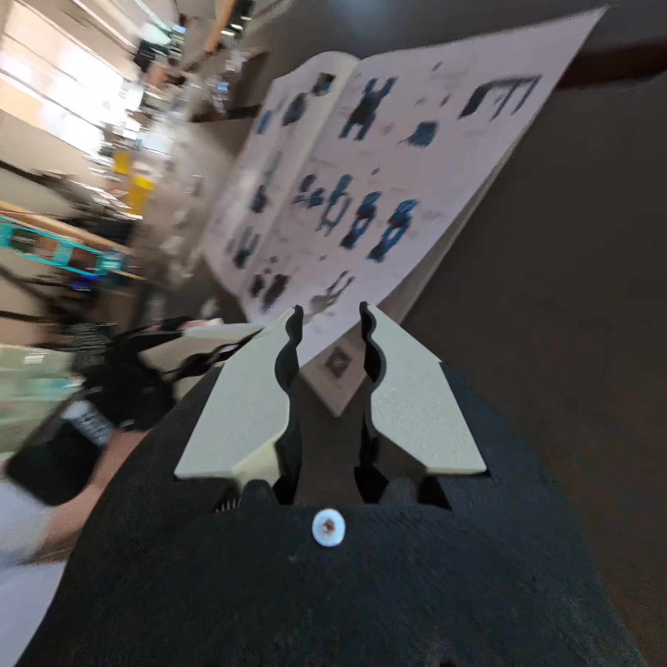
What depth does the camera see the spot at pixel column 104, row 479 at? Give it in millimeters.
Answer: about 290 mm
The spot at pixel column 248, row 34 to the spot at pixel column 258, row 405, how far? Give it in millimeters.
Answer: about 775 mm
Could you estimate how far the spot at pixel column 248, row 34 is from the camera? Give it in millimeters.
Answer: about 545 mm
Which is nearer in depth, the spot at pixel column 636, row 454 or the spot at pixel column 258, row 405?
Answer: the spot at pixel column 258, row 405
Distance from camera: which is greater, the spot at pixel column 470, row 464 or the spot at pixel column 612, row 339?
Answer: the spot at pixel column 612, row 339
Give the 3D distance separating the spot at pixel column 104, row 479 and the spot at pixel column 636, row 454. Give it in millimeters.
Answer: about 412 mm
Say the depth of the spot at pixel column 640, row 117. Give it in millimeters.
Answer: about 132 mm
